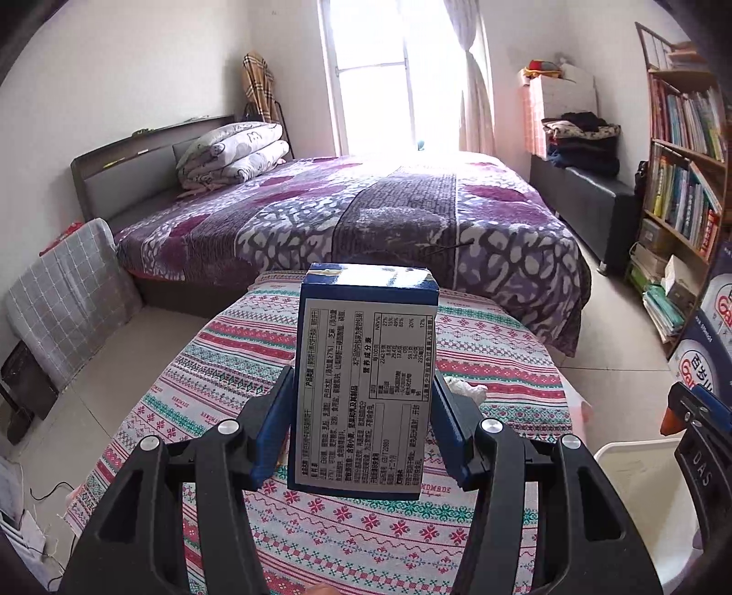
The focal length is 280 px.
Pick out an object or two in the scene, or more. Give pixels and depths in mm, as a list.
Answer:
- patterned table [229, 366]: 385 mm
- blue snack box [364, 380]: 105 mm

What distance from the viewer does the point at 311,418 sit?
10.2 centimetres

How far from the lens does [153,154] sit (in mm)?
1261

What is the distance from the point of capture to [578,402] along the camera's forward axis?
26.8 cm

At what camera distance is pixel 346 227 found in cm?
58.7

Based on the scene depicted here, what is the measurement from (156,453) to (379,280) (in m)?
0.10

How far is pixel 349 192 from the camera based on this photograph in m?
0.76

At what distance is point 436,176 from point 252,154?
49.30 inches

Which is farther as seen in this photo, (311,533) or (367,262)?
(367,262)

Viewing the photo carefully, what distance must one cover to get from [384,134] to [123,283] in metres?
2.37

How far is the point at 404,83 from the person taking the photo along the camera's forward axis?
1909mm

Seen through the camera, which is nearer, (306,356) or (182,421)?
(306,356)

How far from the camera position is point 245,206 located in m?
0.86

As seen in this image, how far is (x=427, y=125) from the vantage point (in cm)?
209.5

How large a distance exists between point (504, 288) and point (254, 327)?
46.4cm

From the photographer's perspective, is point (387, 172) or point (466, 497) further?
point (387, 172)

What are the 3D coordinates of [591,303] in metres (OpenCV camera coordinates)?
(0.859, 0.002, 0.788)

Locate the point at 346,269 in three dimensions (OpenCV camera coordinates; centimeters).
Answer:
(-0.6, -1.5, 12.4)
